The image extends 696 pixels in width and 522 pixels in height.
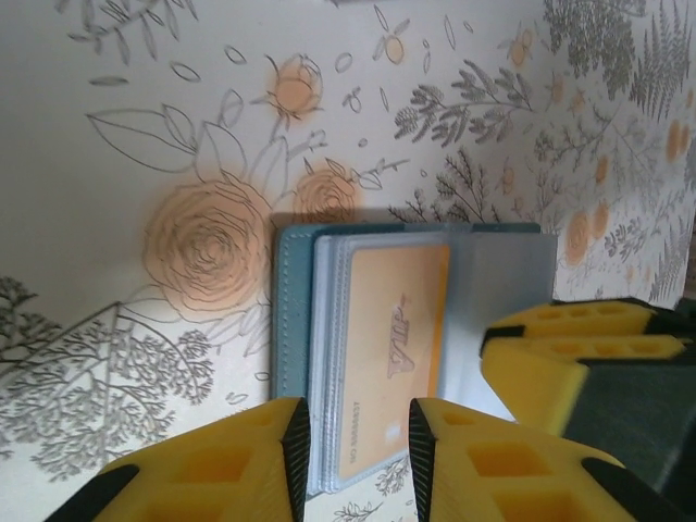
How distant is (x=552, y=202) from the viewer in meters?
0.261

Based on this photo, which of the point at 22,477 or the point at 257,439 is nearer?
the point at 257,439

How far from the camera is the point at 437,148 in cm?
18.1

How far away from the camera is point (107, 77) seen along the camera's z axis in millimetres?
99

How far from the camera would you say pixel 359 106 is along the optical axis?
150 millimetres

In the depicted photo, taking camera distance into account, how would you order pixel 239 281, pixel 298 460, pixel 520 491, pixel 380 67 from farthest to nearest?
pixel 380 67 → pixel 239 281 → pixel 298 460 → pixel 520 491

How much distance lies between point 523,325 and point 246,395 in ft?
0.363

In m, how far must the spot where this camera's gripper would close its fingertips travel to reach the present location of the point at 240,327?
0.055

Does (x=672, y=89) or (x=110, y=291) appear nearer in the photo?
(x=110, y=291)

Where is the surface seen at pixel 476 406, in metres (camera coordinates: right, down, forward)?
(0.059, 0.068, 0.199)

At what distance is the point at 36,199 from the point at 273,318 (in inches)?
2.78

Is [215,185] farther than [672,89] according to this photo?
No

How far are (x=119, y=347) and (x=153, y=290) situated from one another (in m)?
0.017

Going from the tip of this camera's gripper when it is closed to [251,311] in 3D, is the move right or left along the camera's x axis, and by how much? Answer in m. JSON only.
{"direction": "left", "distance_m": 0.034}

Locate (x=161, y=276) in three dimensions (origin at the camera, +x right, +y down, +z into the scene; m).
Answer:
(-0.052, 0.004, 0.115)

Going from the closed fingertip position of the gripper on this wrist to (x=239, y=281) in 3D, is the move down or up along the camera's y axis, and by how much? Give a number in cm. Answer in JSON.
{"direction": "up", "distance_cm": 2.8}

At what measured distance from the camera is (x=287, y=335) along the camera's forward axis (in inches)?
5.26

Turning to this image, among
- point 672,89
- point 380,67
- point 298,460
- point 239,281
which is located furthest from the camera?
point 672,89

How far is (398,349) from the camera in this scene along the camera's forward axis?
16.5cm

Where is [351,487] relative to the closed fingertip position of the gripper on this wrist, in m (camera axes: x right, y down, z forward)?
(-0.002, 0.062, 0.086)

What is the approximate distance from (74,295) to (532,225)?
0.726 ft

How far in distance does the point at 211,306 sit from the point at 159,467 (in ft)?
0.216

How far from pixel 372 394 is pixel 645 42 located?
34.5 cm

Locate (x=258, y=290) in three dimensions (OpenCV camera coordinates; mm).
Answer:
(-30, 9, 135)

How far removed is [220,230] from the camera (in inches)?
4.87

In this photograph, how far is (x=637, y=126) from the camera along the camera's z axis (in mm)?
340

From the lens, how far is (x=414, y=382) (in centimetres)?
17.5
